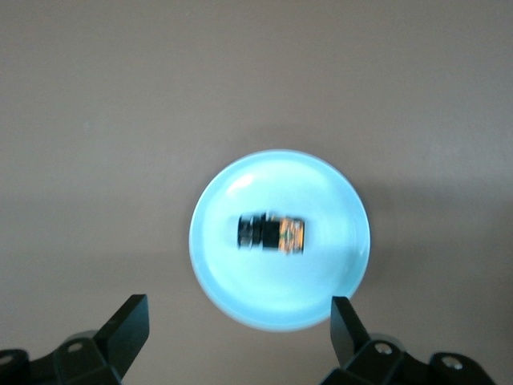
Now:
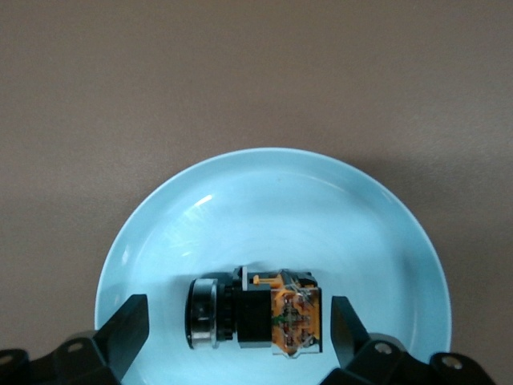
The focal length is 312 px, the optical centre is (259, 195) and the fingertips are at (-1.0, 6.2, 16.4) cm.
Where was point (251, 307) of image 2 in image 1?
[269, 229]
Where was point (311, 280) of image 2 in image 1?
[300, 219]
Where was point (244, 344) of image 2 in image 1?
[265, 248]
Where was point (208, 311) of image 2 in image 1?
[249, 230]
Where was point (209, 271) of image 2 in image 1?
[249, 211]
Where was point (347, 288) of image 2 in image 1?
[320, 228]
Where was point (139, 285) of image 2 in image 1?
[211, 221]
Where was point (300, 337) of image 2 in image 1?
[293, 245]
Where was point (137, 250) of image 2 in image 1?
[209, 203]
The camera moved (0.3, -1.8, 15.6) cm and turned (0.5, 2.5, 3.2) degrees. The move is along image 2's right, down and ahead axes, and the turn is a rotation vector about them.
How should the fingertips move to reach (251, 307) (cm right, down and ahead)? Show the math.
Match in image 1: (269, 229)
Lens distortion: small
With the camera's turn undone = (269, 229) rotated by (-0.5, -2.5, -3.2) degrees = (257, 232)
Disparity in y = 232 - 307 = -75 px
Pixels from centre = 232 - 195 = 37 px
Depth = (focal length * move down - pixels from centre * move ahead) / disparity = (312 * (-1.8) - 37 * 15.6) / (-75) = (-561.6 - 577.2) / (-75) = -1138.8 / (-75) = 15.2 cm
Right of the camera = (x - centre x) * depth / focal length = (251 - 259) * 15.2 / 312 = -0.4 cm
Down from the camera = (y - centre y) * depth / focal length = (307 - 195) * 15.2 / 312 = 5.5 cm
From the fingertips = (right, down, depth) - fingertips = (-0.4, 5.5, 15.2) - (-1.0, 6.2, 16.4) = (0.6, -0.7, -1.2) cm
If I closed now, would that point be between the fingertips? yes
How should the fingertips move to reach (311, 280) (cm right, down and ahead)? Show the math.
Match in image 1: (300, 219)
Lens distortion: small
With the camera's turn undone = (300, 219) rotated by (-0.5, -2.5, -3.2) degrees = (288, 220)
Disparity in y = 220 - 280 = -60 px
Pixels from centre = 220 - 195 = 25 px
Depth = (focal length * move down - pixels from centre * move ahead) / disparity = (312 * (-1.8) - 25 * 15.6) / (-60) = (-561.6 - 390) / (-60) = -951.6 / (-60) = 15.9 cm
Right of the camera = (x - centre x) * depth / focal length = (311 - 259) * 15.9 / 312 = 2.7 cm
Down from the camera = (y - centre y) * depth / focal length = (280 - 195) * 15.9 / 312 = 4.3 cm
From the fingertips = (right, down, depth) - fingertips = (2.7, 4.3, 15.9) - (-1.0, 6.2, 16.4) = (3.7, -1.9, -0.5) cm
If I closed now, would that point be between the fingertips? no
